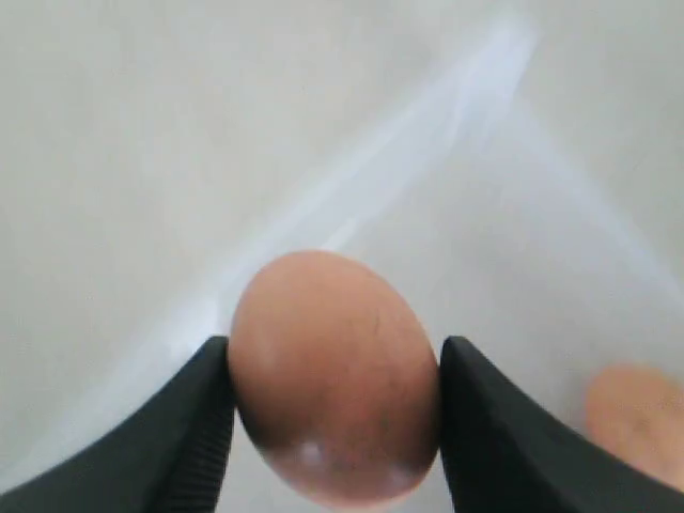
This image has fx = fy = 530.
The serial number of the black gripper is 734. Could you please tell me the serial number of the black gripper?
It is 734.
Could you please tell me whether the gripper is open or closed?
The gripper is partly open, with its fingers closed around an egg.
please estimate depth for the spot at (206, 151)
310 mm.
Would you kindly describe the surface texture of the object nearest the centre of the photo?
Its surface looks mostly smooth, with a small pale shine on its lower part.
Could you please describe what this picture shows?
A slightly blurry view shows two black gripper fingers holding a brown egg above a pale, whitish container, with another brown egg partly in view at the lower right.
